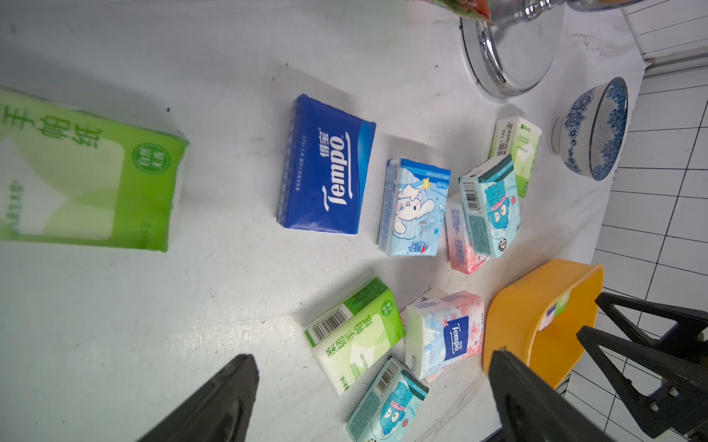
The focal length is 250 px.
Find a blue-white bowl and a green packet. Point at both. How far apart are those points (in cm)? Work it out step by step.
Blue-white bowl: at (588, 132), depth ≈ 29.2 cm
Green packet: at (89, 171), depth ≈ 9.8 cm
Gap across the image ≈ 38.0 cm
Depth gap = 29.2 − 9.8 = 19.4 cm
Distance = √(gap across the image² + depth gap²) = √(38.0² + 19.4²) = 42.7 cm
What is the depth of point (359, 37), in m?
0.176
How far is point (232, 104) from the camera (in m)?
0.143
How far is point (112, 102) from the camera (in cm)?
11.8
